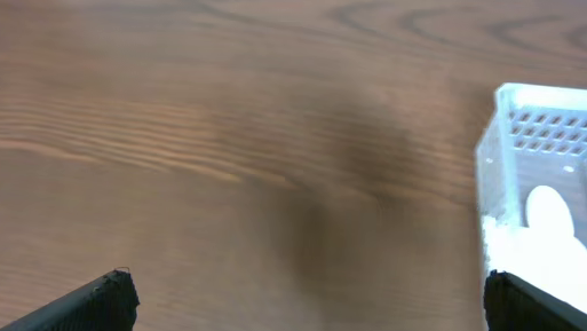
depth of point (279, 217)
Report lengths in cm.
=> 35.6
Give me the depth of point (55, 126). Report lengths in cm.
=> 42.3
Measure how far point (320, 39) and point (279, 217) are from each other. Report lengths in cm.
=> 23.5
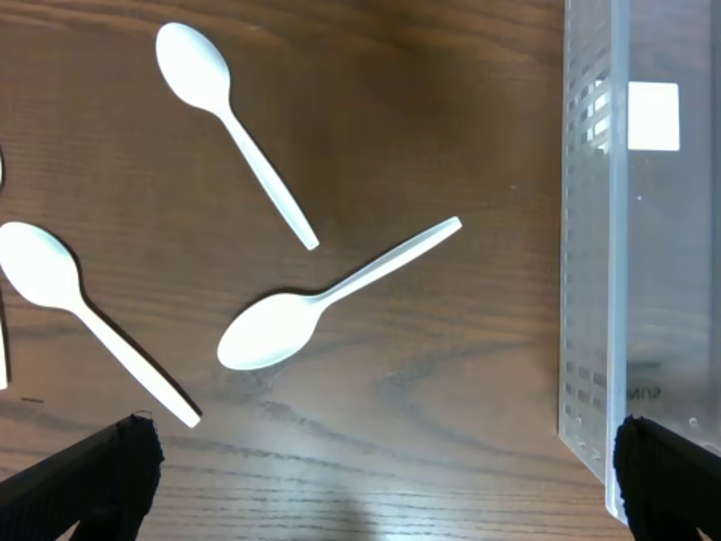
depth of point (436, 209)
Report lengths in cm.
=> 31.0
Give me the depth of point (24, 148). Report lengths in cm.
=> 30.7
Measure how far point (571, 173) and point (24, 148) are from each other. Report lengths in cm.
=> 33.7
